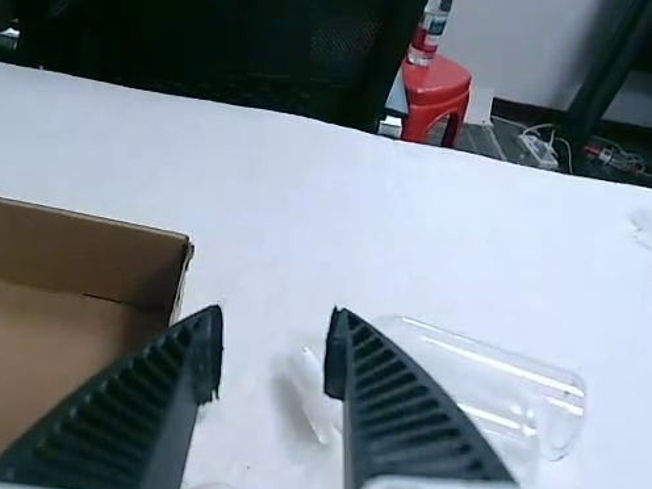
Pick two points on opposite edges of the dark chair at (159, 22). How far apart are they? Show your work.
Real size ≈ 38.8 cm
Endpoints: (19, 22), (417, 22)
Size in the image = 417 - 19 = 398 px
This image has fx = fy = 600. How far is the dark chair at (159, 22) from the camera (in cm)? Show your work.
Depth = focal length × real size / size in the image = 600 × 38.8 / 398 = 58.5 cm
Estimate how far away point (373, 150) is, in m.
0.451
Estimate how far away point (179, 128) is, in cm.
44.4
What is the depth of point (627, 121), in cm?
157.8
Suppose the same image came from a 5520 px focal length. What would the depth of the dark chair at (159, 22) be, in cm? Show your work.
Depth = focal length × real size / size in the image = 5520 × 38.8 / 398 = 538.1 cm
